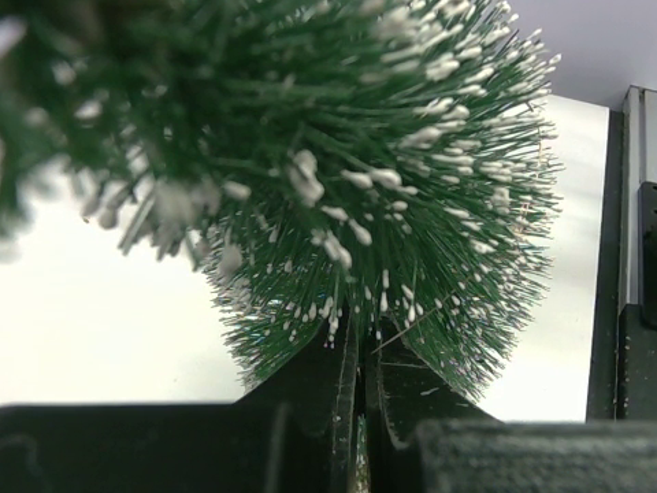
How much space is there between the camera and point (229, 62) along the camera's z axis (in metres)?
0.080

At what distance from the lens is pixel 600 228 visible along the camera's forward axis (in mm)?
531

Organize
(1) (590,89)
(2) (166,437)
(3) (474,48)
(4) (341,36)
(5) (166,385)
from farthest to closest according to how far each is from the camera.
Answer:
(1) (590,89), (5) (166,385), (3) (474,48), (4) (341,36), (2) (166,437)

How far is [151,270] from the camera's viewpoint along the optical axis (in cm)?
48.9

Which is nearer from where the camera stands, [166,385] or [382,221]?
[382,221]

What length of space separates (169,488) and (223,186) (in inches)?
2.36

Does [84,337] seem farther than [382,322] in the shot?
Yes

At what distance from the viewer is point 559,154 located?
61.0 centimetres

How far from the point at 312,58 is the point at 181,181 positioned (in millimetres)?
28

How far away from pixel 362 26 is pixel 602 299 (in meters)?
0.465

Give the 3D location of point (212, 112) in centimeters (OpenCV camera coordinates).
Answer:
(-1.8, -2.0, 8.2)

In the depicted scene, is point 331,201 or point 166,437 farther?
point 331,201

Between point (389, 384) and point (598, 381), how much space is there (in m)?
0.400

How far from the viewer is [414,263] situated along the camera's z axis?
0.378 feet

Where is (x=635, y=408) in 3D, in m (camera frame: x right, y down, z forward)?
(0.234, 0.124, 0.392)

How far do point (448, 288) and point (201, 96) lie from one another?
0.230 ft

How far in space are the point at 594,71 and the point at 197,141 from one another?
2.517ft

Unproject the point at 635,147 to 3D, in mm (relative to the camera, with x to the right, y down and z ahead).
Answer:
(367, -119, 616)

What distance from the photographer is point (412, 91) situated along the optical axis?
96 millimetres

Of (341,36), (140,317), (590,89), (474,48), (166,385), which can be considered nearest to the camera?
(341,36)

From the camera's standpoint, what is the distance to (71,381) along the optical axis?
16.41 inches

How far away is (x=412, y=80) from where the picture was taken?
9.5 centimetres

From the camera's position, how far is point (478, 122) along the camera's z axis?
0.109m
